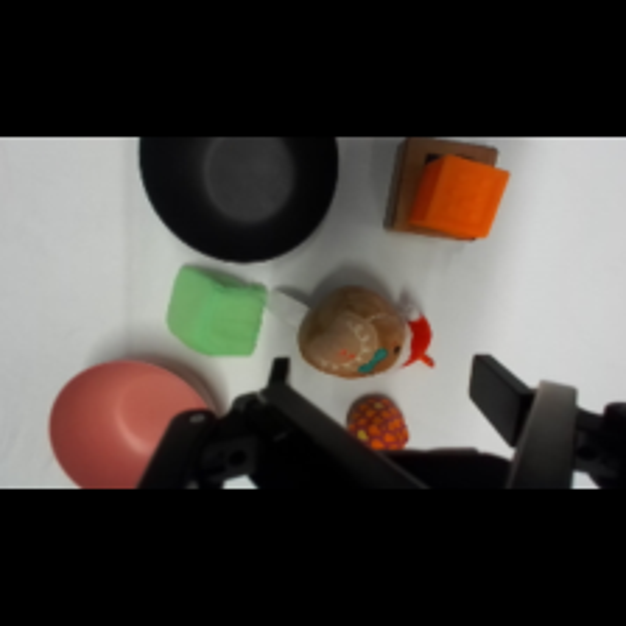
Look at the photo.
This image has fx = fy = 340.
Which of the green block seen at 216,311 and the pink bowl seen at 118,420 is at the greater distance from the camera? Answer: The pink bowl.
Which of the orange block seen at 454,194 and the red ball seen at 378,420 is at the greater distance from the camera? Answer: The red ball.
How far does the camera sit from the black bowl seen at 238,188 (centimeters)? Answer: About 35.8 cm.
